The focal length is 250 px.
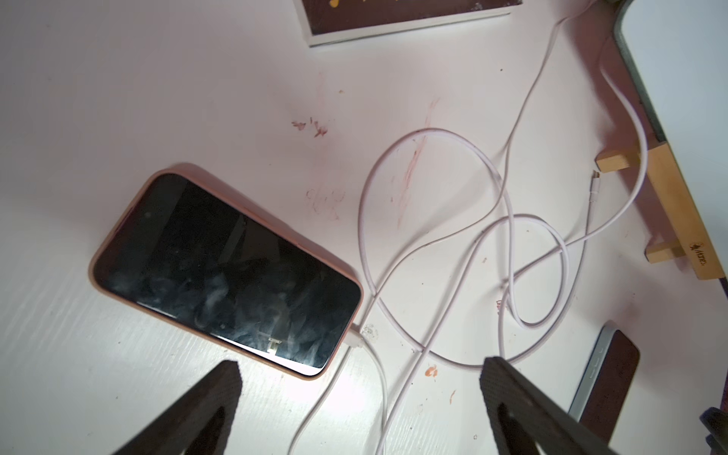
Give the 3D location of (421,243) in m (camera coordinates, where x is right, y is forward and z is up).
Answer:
(0.051, 0.218, -0.015)

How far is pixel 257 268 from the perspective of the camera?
166 millimetres

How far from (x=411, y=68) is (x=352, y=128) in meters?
0.074

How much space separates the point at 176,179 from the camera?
15.0 centimetres

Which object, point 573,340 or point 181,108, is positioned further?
point 573,340

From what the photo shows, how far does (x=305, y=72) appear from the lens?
0.182 meters

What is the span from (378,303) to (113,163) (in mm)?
190

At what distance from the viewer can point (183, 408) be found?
6.9 cm

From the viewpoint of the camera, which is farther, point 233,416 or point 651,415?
point 651,415

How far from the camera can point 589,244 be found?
301 millimetres

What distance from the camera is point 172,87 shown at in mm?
154

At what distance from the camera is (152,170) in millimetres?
153

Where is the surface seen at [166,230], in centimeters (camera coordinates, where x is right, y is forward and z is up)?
(-11.5, 14.9, -0.3)

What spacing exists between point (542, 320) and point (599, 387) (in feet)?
0.393

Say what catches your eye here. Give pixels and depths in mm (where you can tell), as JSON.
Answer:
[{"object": "white charging cable", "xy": [433, 243]}, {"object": "white plug", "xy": [356, 339], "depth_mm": 191}, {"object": "phone", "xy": [220, 267], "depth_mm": 159}]

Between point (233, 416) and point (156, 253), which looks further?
point (156, 253)

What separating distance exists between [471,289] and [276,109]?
0.710 feet

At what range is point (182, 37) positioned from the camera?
155mm
